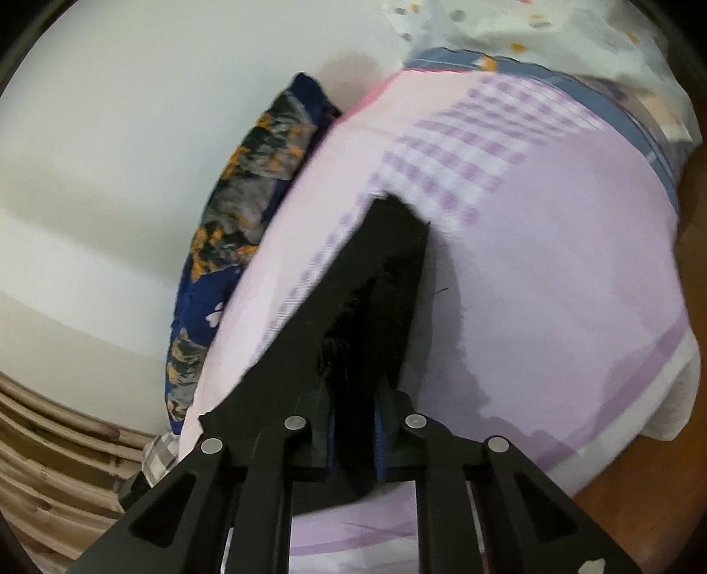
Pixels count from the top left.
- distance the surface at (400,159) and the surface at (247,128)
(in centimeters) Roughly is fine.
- 44 centimeters.
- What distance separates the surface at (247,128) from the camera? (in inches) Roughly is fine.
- 18 inches.
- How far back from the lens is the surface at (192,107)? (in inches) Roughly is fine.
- 16 inches.
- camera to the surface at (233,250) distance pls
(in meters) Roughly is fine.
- 0.50 meters.
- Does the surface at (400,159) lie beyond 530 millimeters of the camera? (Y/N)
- N.
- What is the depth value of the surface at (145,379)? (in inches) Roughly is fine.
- 32 inches.
